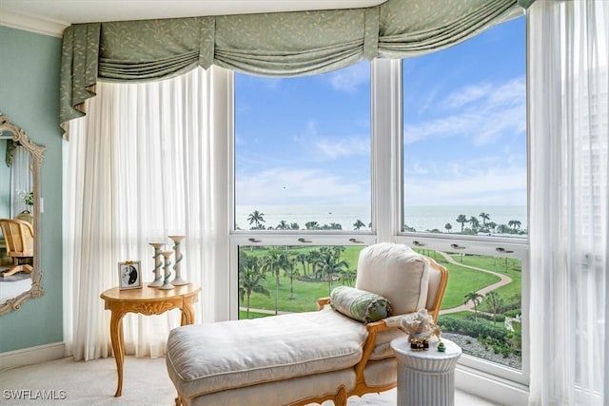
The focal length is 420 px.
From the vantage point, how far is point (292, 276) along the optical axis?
335 cm

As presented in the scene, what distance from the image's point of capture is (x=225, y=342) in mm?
2105

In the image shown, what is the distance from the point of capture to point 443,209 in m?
2.87

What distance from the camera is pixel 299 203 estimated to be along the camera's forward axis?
11.0ft

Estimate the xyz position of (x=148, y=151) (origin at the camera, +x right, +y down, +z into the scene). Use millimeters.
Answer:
(-1232, -407, 3312)

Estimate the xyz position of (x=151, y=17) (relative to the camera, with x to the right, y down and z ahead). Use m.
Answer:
(-1.16, -1.41, 3.17)

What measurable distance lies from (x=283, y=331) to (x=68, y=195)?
2.21 metres

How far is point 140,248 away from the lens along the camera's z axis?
3311 mm

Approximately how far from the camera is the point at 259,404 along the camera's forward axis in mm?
1961

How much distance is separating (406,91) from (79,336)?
123 inches

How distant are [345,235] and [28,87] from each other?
2680 millimetres

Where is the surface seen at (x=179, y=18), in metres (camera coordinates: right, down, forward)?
(-0.95, -1.41, 3.19)

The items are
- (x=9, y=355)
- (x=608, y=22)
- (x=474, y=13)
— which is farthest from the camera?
(x=9, y=355)

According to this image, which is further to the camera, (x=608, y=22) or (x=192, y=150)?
(x=192, y=150)

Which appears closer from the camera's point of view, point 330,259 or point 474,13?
point 474,13

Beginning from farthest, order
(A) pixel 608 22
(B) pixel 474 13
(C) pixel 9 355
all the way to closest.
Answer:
(C) pixel 9 355 > (B) pixel 474 13 > (A) pixel 608 22

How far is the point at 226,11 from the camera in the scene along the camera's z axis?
310 cm

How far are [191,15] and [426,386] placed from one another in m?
2.93

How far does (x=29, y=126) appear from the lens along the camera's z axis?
3195 mm

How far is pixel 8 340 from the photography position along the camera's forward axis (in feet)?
10.2

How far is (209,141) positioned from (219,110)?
257mm

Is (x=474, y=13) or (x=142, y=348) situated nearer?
(x=474, y=13)

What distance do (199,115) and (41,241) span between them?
1.56 metres
